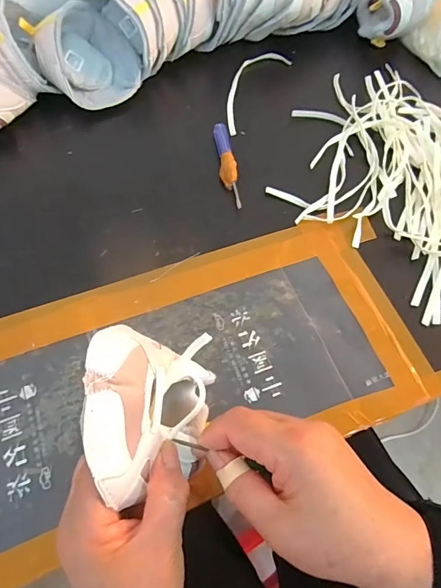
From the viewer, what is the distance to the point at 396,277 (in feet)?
1.327

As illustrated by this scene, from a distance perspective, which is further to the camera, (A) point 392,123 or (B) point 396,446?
(B) point 396,446

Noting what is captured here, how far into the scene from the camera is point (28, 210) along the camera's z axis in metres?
0.441

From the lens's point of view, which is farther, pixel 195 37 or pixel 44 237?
pixel 195 37

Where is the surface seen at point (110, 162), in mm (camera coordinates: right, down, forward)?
(-127, -152, 471)

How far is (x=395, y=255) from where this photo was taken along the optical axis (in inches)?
16.46

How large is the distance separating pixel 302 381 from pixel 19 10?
0.557 meters

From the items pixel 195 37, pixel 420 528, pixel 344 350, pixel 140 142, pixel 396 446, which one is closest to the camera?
pixel 420 528

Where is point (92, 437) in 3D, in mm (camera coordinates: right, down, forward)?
(-70, 79, 224)

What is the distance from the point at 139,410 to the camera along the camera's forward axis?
0.250m

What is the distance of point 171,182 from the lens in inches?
17.86

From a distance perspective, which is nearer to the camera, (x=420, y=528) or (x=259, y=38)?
(x=420, y=528)

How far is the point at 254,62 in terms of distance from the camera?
548 mm

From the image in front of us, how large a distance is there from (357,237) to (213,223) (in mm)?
150

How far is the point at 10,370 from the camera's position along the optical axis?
35.1 cm

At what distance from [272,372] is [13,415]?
21.8 centimetres

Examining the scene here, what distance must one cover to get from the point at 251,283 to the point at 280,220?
88 mm

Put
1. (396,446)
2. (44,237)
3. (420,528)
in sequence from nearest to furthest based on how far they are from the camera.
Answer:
1. (420,528)
2. (44,237)
3. (396,446)

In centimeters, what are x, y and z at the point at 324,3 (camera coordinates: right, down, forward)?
(13.8, -38.4, 53.9)

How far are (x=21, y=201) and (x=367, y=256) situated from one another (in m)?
0.376

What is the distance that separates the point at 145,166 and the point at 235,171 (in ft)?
0.342

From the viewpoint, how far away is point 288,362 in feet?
1.168

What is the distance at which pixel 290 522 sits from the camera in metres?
0.226
